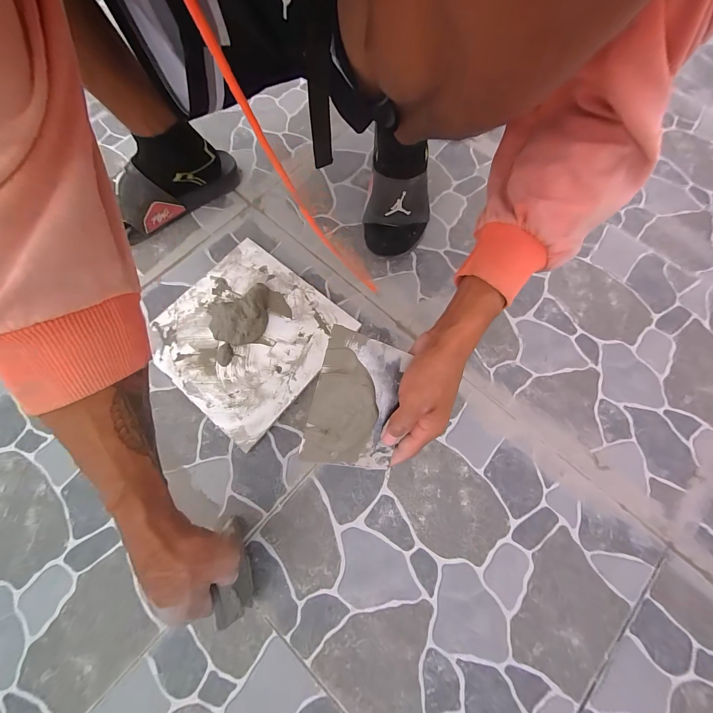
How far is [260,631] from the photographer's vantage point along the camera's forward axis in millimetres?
367

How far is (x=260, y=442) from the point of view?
43.4 cm

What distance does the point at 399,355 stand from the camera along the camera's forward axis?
30.9cm

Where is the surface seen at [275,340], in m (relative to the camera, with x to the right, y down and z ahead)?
(-0.124, -0.024, 0.474)

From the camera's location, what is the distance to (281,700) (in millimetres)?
348

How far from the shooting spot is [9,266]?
0.169 metres

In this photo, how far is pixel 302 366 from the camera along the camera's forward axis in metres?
0.462

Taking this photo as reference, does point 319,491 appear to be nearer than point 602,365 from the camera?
Yes

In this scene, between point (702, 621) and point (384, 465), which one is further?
point (702, 621)

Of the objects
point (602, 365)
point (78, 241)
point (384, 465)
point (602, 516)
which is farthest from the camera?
point (602, 365)

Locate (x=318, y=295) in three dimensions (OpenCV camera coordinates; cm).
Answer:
(-6.1, -9.7, 49.6)

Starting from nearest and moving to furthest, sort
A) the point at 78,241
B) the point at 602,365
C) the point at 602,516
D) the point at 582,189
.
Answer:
the point at 78,241
the point at 582,189
the point at 602,516
the point at 602,365

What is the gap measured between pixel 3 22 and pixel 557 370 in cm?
58.9

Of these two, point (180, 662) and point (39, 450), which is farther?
point (39, 450)

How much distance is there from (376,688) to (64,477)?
46.8 centimetres

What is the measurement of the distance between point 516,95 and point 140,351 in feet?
0.934

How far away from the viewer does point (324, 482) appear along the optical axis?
42.0 cm

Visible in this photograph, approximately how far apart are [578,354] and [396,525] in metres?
0.370

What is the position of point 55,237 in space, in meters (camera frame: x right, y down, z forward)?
(-0.170, -0.067, 0.175)

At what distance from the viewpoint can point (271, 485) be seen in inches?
16.44

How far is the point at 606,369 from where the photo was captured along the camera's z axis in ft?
1.544

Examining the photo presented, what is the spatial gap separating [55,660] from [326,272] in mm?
589

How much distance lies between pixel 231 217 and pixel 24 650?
0.638 m
